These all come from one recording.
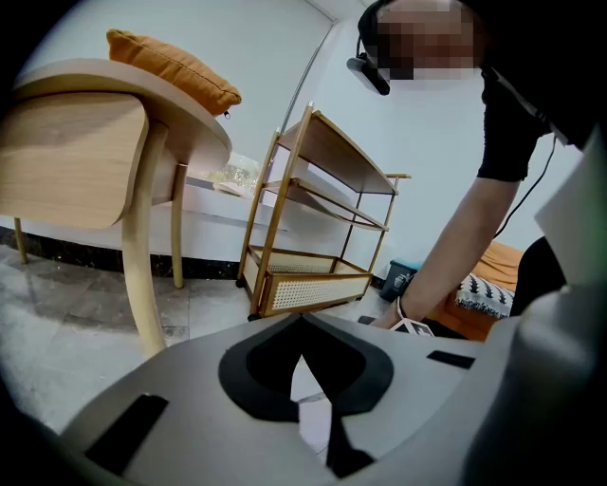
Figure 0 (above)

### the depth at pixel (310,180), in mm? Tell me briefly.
Maybe 731 mm.

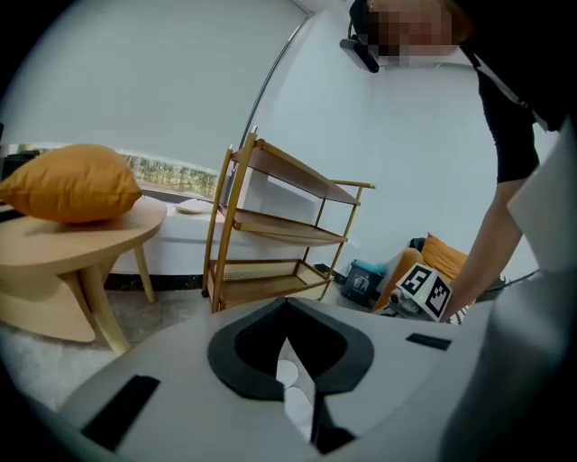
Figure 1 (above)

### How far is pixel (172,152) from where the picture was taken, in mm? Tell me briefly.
Depth: 483 mm.

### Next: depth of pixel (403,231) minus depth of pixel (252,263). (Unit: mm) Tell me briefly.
It's 164 mm deeper.

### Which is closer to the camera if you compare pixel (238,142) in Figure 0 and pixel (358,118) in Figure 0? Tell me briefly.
Pixel (238,142) in Figure 0, by the look of it.

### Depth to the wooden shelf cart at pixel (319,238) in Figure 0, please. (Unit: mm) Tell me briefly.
The wooden shelf cart at pixel (319,238) in Figure 0 sits about 870 mm away.

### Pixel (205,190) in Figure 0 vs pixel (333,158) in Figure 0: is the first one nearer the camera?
yes

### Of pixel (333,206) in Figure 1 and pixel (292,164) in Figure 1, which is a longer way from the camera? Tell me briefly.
Pixel (333,206) in Figure 1 is more distant.

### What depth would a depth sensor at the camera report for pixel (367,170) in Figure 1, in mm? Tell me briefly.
It's roughly 1116 mm from the lens.

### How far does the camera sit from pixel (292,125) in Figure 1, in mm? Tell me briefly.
Maybe 665 mm.

